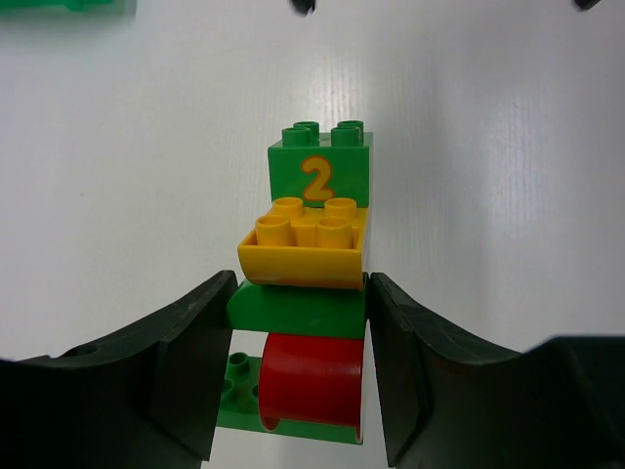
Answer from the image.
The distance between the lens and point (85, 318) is 33.2 cm.
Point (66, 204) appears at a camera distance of 34.6 cm.
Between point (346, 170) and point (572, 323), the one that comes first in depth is point (346, 170).
